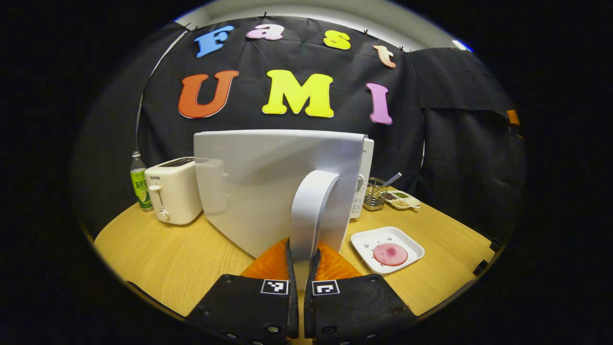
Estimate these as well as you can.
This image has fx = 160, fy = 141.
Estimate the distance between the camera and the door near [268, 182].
~5.8 in
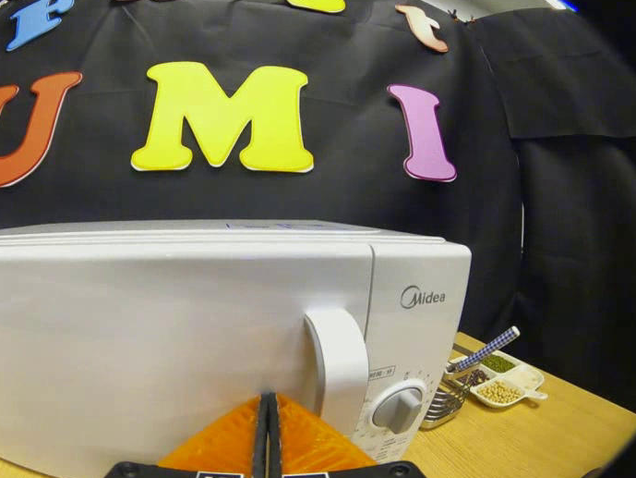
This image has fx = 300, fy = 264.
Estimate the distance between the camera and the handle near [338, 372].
~4.1 in
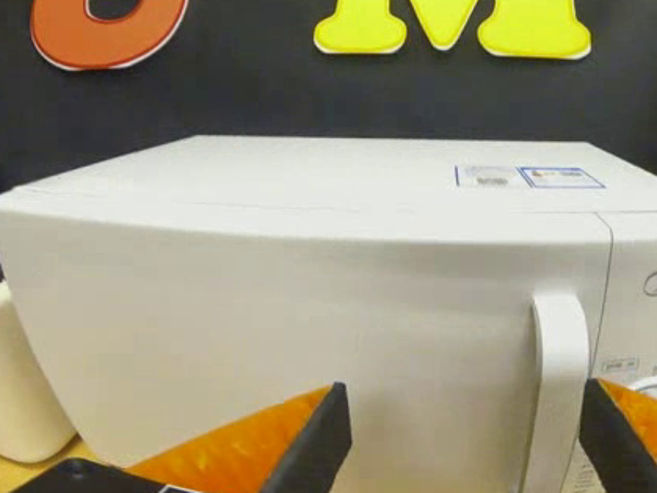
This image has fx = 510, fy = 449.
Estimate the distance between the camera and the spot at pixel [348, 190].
~10.0 in
